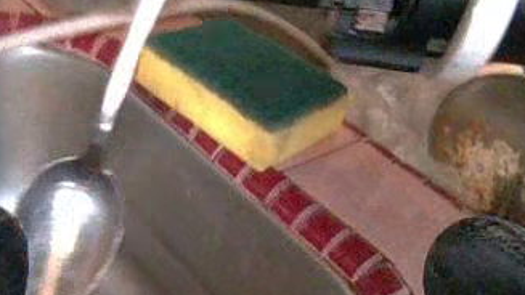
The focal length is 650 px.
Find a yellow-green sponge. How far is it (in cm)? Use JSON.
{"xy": [225, 76], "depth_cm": 33.3}
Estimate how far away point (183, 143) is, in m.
0.349
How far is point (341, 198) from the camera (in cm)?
31.4
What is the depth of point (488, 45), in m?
0.179
